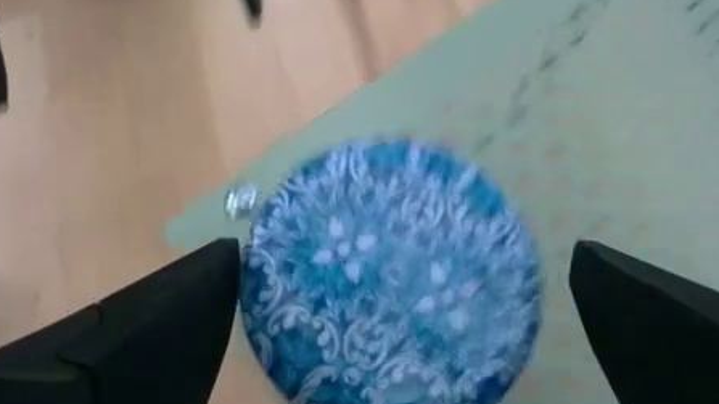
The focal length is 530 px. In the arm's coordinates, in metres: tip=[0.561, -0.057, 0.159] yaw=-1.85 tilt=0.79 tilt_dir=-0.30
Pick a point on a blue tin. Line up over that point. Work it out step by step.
Blue tin: pixel (390, 290)
Spot straight below the gripper: (414, 266)
Gap right in the picture ≈ -0.006 m
Gap up in the picture ≈ -0.008 m
Picture right, in the arm's axes = (cos(yaw), sin(yaw)) = (cos(-1.85), sin(-1.85)) = (-0.276, -0.961)
Picture up, in the arm's axes = (-sin(yaw), cos(yaw)) = (0.961, -0.276)
Move = gap right · picture right + gap up · picture up = -0.006 · (-0.276, -0.961) + (-0.008) · (0.961, -0.276) = (-0.006, 0.008) m
Goal = tip + move = (0.561, -0.057) + (-0.006, 0.008) = (0.555, -0.049) m
Length of the move = √((-0.006)² + 0.008²) = 0.010 m
Lined up before the move (within 0.02 m)? 0.010 < 0.02, so yes
